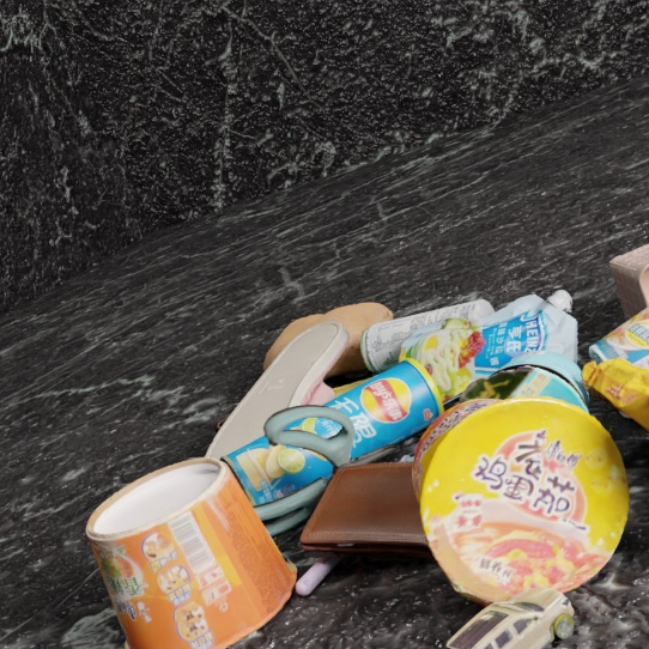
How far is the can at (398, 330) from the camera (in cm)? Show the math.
Edges: (364, 361), (485, 299)
True size across the view: about 14.8 cm
Size in the image = sqrt((485 - 364)^2 + (361 - 299)^2) = 136 px
Focal length: about 1100 px
Depth = focal length * true size / size in the image = 1100 * 14.8 / 136 = 119.7 cm
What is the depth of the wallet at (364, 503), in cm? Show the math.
Edges: (300, 540), (426, 540)
True size across the view: about 10.0 cm
Size in the image = 426 - 300 = 126 px
Depth = focal length * true size / size in the image = 1100 * 10.0 / 126 = 87.3 cm
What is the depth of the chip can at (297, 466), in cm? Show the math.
Edges: (237, 476), (432, 384)
True size across the view: about 20.6 cm
Size in the image = sqrt((432 - 237)^2 + (476 - 384)^2) = 216 px
Depth = focal length * true size / size in the image = 1100 * 20.6 / 216 = 104.9 cm
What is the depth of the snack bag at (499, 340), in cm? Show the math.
Edges: (400, 359), (571, 303)
True size across the view: about 17.8 cm
Size in the image = sqrt((571 - 400)^2 + (359 - 303)^2) = 180 px
Depth = focal length * true size / size in the image = 1100 * 17.8 / 180 = 108.8 cm
